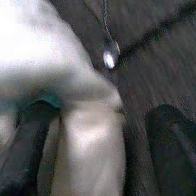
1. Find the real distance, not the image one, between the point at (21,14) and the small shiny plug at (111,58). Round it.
3 inches.
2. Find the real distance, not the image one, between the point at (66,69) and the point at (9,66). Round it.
1 inch.
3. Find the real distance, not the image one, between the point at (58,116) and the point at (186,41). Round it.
3 inches.
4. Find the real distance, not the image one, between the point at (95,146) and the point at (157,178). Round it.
1 inch.
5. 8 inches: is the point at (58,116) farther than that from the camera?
Nope.
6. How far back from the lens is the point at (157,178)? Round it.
3 inches.
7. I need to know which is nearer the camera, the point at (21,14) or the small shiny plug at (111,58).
The point at (21,14).
